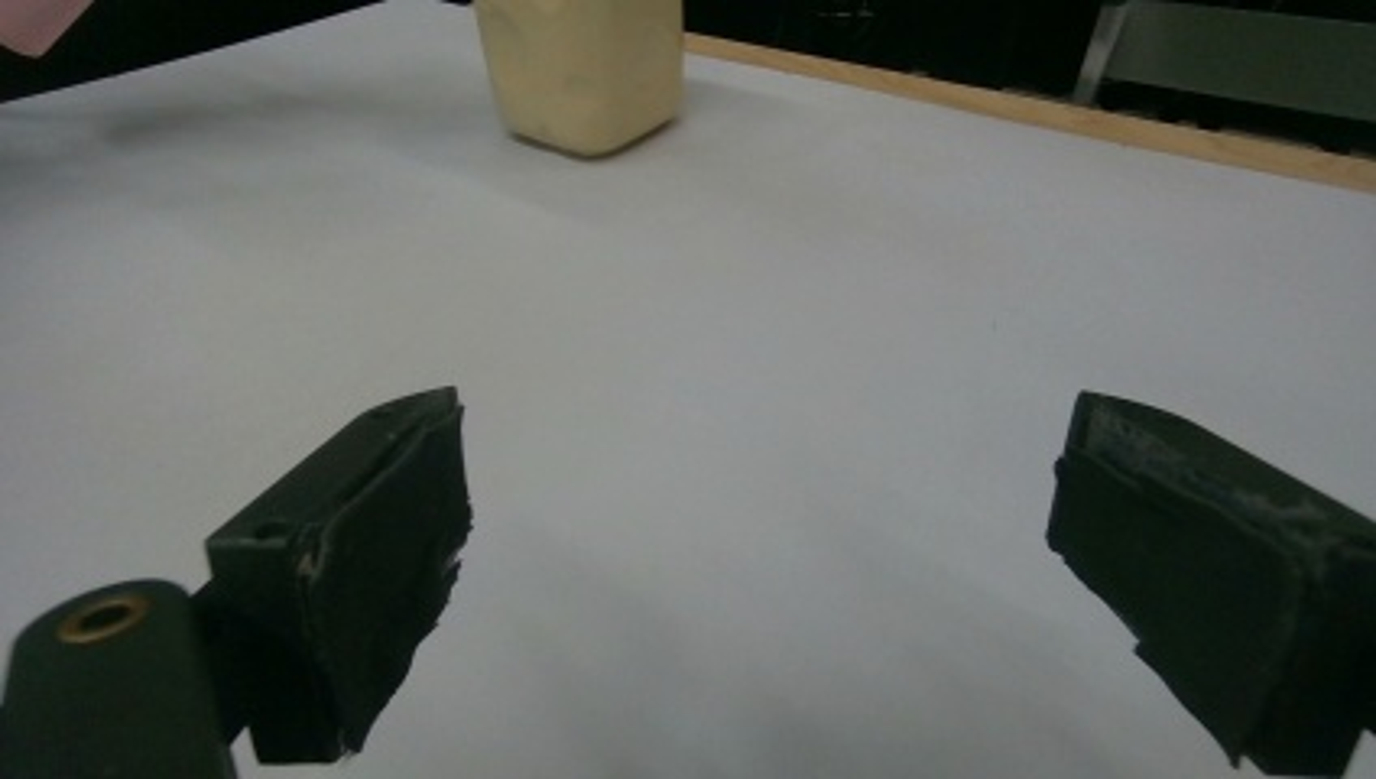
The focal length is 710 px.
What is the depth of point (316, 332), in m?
0.260
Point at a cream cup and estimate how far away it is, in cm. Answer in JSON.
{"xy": [579, 66], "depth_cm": 32.4}
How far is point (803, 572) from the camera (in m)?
0.177
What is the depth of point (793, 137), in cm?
37.2
